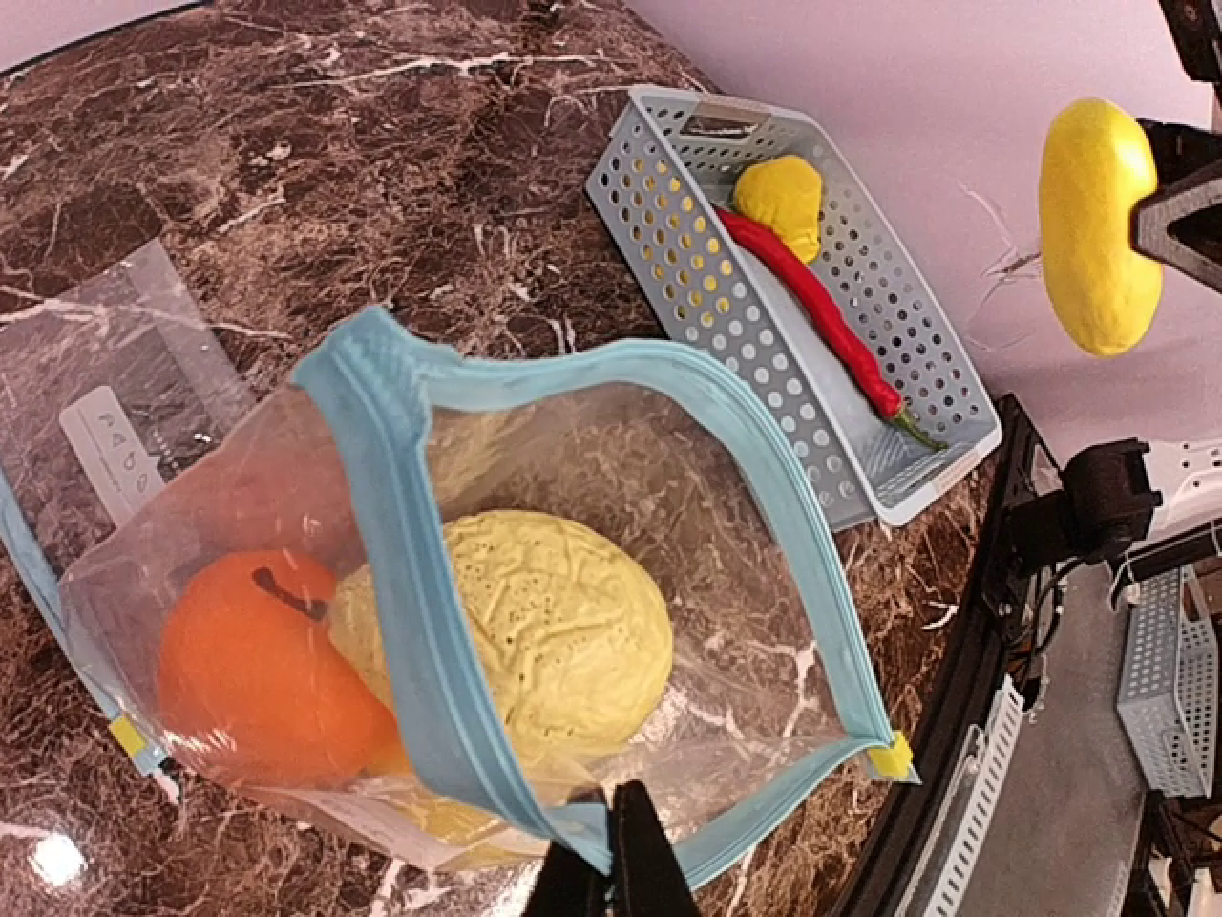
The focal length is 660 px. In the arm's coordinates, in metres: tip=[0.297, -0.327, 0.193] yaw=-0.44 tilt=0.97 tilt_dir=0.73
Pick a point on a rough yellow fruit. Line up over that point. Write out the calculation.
Rough yellow fruit: pixel (1104, 287)
Spot straight below the gripper: (392, 769)
Gap right in the picture ≈ 0.187 m
Gap up in the picture ≈ 0.147 m
Picture right, in the arm's axes = (cos(yaw), sin(yaw)) = (cos(-0.44), sin(-0.44)) = (0.905, -0.426)
Picture up, in the arm's axes = (-sin(yaw), cos(yaw)) = (0.426, 0.905)
Move = gap right × picture right + gap up × picture up = 0.187 × (0.905, -0.426) + 0.147 × (0.426, 0.905) = (0.232, 0.053) m
Target = tip + move = (0.297, -0.327) + (0.232, 0.053) = (0.529, -0.274) m
Distance to move = √(0.232² + 0.053²) = 0.238 m
Lined up already (within 0.02 m)? 0.238 ≥ 0.02, so no
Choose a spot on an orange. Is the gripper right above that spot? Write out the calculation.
Orange: pixel (264, 705)
Spot straight below the gripper: (392, 769)
Gap right in the picture ≈ -0.052 m
Gap up in the picture ≈ 0.015 m
Picture right, in the arm's axes = (cos(yaw), sin(yaw)) = (cos(-0.44), sin(-0.44)) = (0.905, -0.426)
Picture up, in the arm's axes = (-sin(yaw), cos(yaw)) = (0.426, 0.905)
Move = gap right × picture right + gap up × picture up = -0.052 × (0.905, -0.426) + 0.015 × (0.426, 0.905) = (-0.041, 0.036) m
Target = tip + move = (0.297, -0.327) + (-0.041, 0.036) = (0.256, -0.291) m
Distance to move = √((-0.041)² + 0.036²) = 0.055 m
Lined up (within 0.02 m)? 0.055 ≥ 0.02, so no
